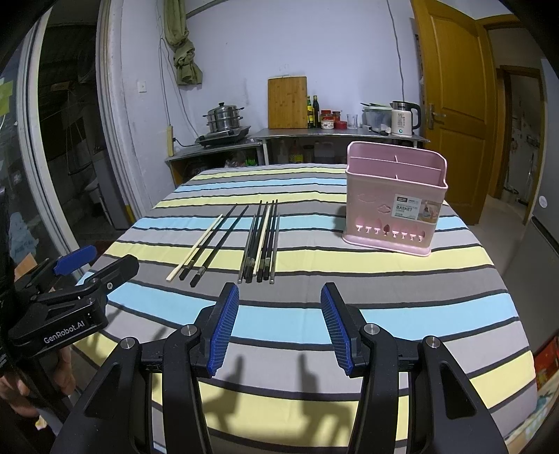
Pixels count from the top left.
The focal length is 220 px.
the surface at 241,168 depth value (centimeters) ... 73.1
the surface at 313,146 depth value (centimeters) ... 154.2
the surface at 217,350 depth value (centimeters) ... 7.0
